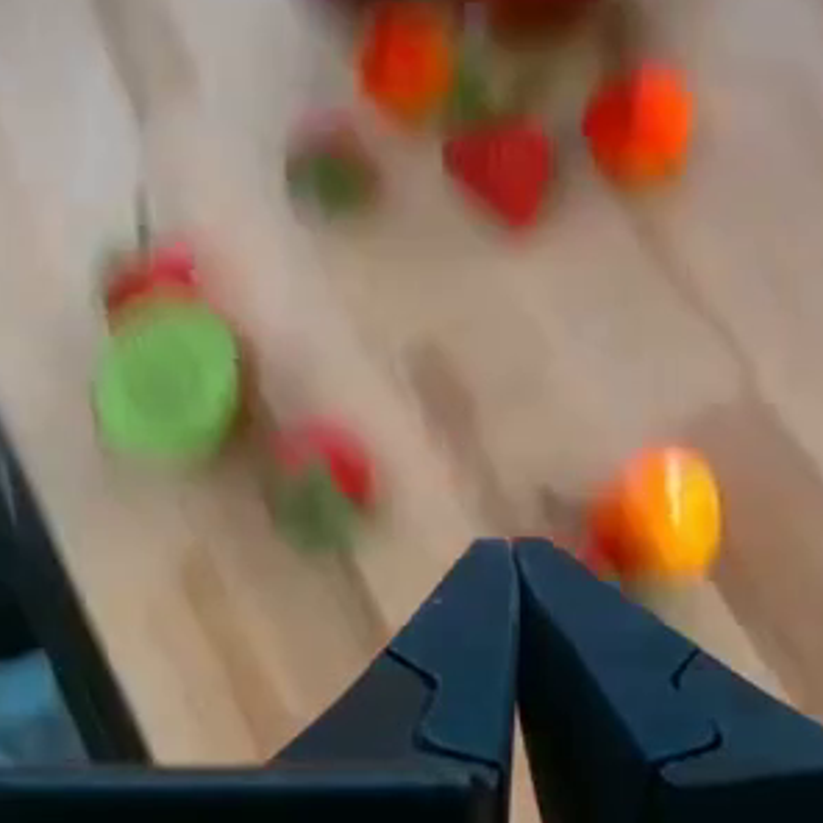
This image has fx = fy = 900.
**Question:** Please compare the lime-green slice at <168, 379> and the orange fruit at <663, 510> and say which is nearer to the camera.
a. the lime-green slice
b. the orange fruit
**Answer:** b

**Question:** How wide does the orange fruit at <663, 510> measure?
a. 0.018 m
b. 0.009 m
c. 0.036 m
**Answer:** c

**Question:** Estimate the real-world distance between the lime-green slice at <168, 379> and the orange fruit at <663, 510>.
a. 0.089 m
b. 0.146 m
**Answer:** b

